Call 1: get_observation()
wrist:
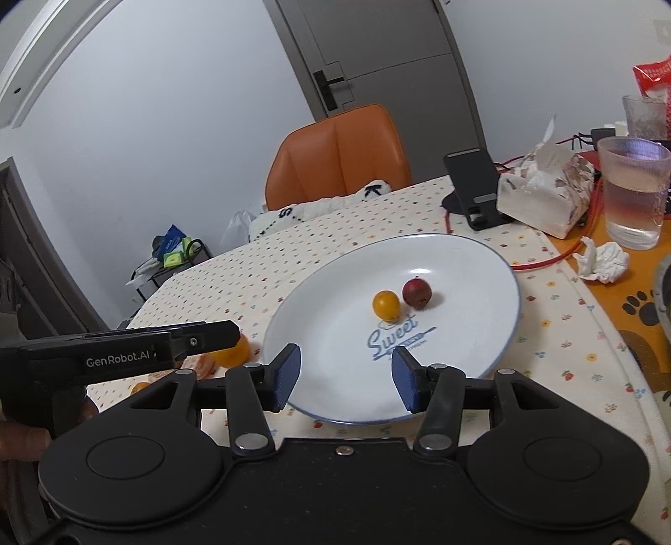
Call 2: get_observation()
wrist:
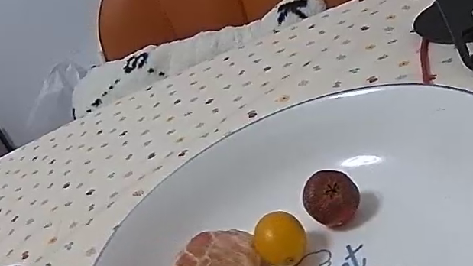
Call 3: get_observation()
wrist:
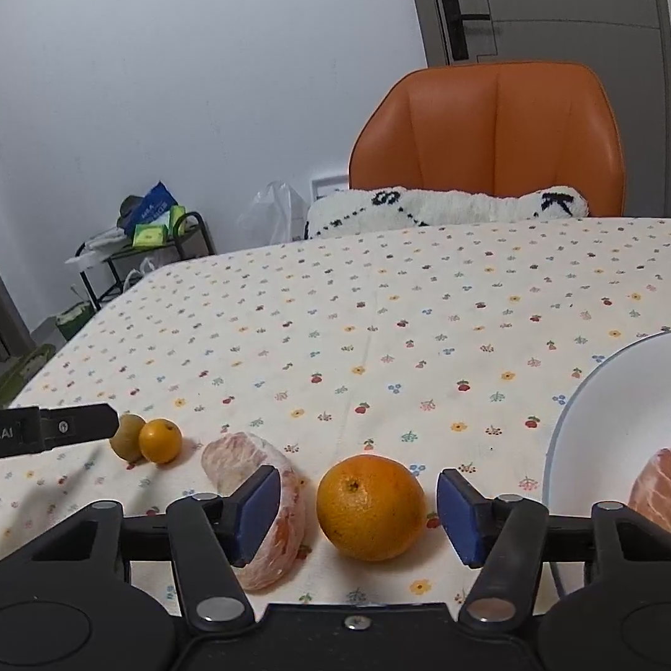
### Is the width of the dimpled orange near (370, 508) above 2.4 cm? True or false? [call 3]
True.

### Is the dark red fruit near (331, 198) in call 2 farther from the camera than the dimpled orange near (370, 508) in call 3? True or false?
True.

